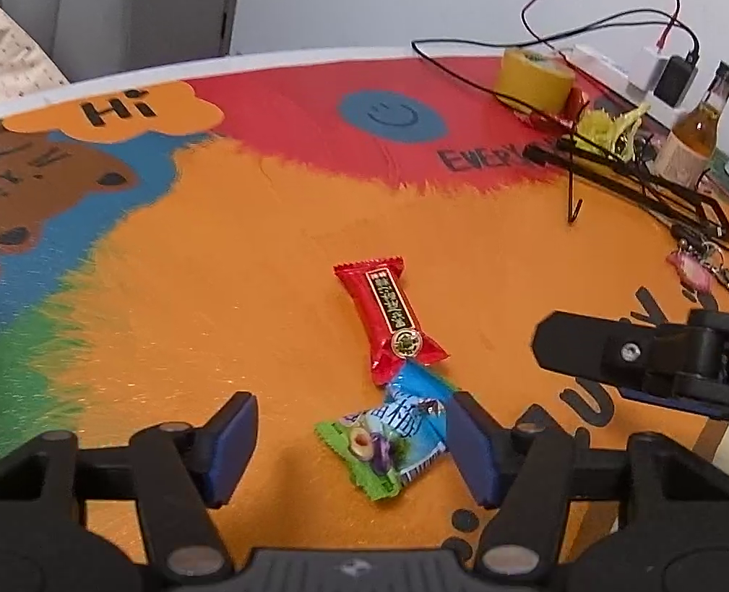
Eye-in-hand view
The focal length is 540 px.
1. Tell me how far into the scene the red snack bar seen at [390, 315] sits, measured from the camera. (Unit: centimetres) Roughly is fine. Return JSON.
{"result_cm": 25}
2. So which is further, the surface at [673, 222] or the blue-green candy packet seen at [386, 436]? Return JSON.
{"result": "surface at [673, 222]"}
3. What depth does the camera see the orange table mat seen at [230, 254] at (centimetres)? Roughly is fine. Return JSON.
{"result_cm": 28}
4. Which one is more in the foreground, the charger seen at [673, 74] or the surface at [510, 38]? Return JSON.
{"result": "charger seen at [673, 74]"}
